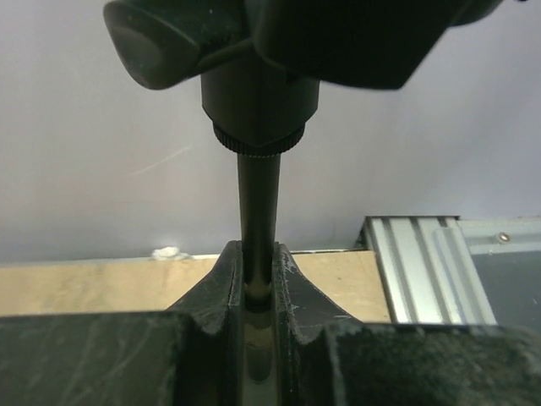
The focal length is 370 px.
Where along the depth axis is the spot at pixel (112, 103), counting from the camera? Answer: 9.2 inches
In terms of distance from the camera, does the spot at pixel (318, 276) exceed the spot at pixel (15, 373)? (yes/no) Answer: Yes
Which is nearest the camera out of the spot at pixel (451, 227) and the spot at pixel (355, 24)? Answer: The spot at pixel (355, 24)
